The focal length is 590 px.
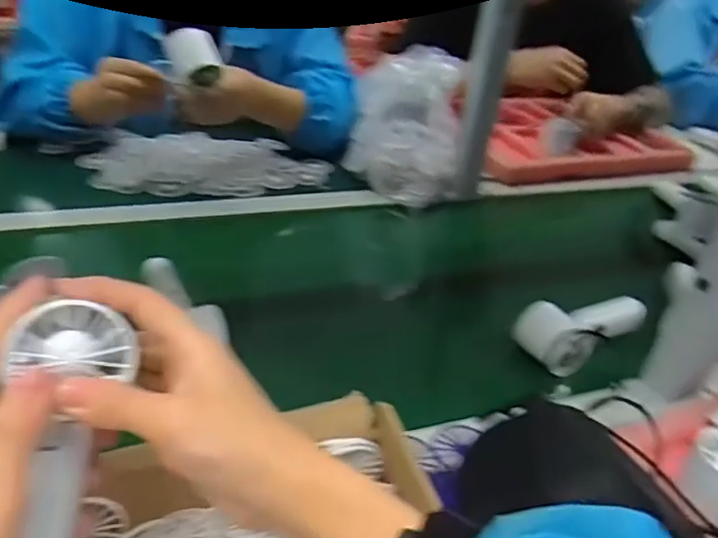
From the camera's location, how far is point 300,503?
255mm

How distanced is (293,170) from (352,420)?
54.8cm

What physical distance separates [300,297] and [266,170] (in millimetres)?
272

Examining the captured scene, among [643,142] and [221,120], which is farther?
[643,142]

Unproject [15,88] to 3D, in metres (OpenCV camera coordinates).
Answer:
(-0.513, -0.268, 0.873)

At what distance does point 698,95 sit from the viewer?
1.203 metres

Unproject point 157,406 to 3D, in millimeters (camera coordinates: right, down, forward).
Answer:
(-90, 61, 262)

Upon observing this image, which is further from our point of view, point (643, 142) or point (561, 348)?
point (643, 142)

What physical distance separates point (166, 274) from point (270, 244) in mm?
437

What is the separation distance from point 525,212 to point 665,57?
19.21 inches

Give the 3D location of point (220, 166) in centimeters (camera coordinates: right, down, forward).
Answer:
(-20.9, -15.5, 88.7)

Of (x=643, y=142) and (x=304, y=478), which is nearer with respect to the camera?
(x=304, y=478)

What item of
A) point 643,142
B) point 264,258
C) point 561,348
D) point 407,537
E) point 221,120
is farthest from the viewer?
point 643,142

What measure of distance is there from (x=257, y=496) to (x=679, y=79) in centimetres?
124.5

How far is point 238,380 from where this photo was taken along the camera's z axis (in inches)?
11.10

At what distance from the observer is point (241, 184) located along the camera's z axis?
0.851m

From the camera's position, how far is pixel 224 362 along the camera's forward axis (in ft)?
0.929

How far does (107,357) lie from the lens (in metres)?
0.272

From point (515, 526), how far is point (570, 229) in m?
1.043

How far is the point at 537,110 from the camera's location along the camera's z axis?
1195mm

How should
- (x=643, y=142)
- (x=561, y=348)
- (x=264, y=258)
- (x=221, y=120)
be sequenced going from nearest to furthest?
(x=561, y=348) < (x=221, y=120) < (x=264, y=258) < (x=643, y=142)

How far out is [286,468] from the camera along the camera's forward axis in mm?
259

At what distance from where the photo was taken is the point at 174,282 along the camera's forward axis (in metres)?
0.590
